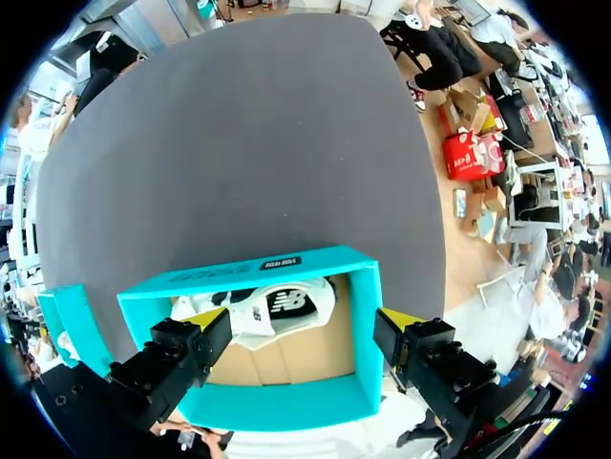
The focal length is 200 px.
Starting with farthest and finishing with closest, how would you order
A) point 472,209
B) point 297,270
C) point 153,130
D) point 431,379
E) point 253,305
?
point 472,209 → point 153,130 → point 253,305 → point 297,270 → point 431,379

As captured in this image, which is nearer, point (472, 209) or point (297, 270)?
point (297, 270)

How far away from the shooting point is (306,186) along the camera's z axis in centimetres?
34.1

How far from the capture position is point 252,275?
9.04 inches

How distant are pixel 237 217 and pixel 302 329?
21.2 cm

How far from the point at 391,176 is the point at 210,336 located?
1.234ft

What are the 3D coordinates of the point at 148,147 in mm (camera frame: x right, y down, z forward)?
(-340, -189, 315)

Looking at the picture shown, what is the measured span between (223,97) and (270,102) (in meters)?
0.103

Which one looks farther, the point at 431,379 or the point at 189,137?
the point at 189,137

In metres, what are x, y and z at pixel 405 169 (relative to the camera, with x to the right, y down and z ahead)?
(0.200, -0.127, 0.349)

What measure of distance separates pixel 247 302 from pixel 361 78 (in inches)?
18.79

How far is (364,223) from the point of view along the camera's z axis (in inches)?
13.80

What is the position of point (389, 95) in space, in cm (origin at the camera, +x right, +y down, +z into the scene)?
(18.6, -30.3, 33.6)

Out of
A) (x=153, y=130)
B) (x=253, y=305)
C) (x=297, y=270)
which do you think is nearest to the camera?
(x=297, y=270)

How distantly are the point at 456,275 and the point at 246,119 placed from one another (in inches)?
64.04

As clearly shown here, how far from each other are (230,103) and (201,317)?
0.391m

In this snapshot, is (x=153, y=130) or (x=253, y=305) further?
(x=153, y=130)

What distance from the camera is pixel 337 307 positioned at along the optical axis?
1.163 feet

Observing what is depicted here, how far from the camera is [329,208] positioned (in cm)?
34.6

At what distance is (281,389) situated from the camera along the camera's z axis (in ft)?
1.121

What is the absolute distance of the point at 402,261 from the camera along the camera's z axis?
1.181 feet

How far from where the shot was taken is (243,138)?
32.9cm

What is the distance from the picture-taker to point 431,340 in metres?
0.062
